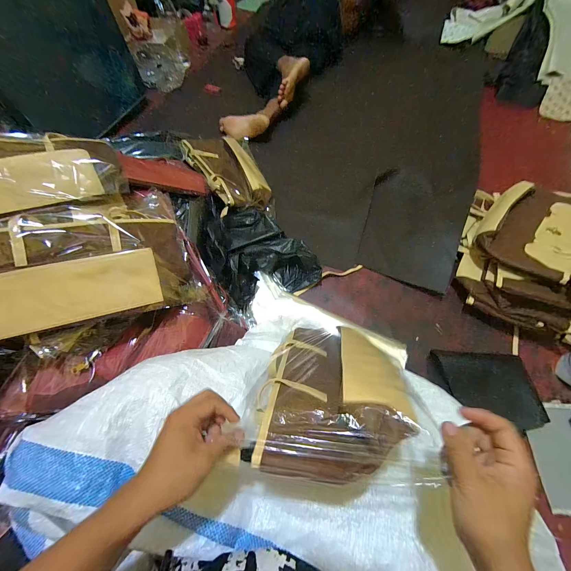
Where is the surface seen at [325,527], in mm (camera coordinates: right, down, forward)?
(57, 350, 379)

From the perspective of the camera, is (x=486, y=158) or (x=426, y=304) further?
(x=486, y=158)

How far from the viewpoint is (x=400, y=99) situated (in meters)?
0.834

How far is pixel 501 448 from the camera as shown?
25.0 centimetres

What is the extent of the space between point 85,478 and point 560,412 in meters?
0.957

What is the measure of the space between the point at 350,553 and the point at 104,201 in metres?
0.773

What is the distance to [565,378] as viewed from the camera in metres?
0.633

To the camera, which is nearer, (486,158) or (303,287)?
(303,287)

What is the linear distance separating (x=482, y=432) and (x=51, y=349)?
2.182ft

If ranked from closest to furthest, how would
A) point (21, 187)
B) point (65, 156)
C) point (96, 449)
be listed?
point (96, 449) → point (21, 187) → point (65, 156)

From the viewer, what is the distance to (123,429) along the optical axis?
38.3 cm

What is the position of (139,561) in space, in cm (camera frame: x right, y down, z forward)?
(-24.4, 46.3, 43.8)

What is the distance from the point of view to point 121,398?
40.4 cm

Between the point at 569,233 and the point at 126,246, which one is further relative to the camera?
the point at 569,233

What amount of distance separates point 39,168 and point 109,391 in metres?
0.494

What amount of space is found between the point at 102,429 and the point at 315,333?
40.8 centimetres

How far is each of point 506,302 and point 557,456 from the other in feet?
1.179

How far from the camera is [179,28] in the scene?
1.399 metres

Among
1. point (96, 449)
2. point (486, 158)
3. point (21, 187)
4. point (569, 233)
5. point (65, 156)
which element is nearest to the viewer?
point (96, 449)

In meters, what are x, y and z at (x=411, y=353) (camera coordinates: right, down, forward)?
(0.327, 0.176, 0.680)

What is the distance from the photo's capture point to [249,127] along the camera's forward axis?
3.581 feet

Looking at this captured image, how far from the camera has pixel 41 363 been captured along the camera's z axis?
50.6 cm

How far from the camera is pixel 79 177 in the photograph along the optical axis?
0.549 metres
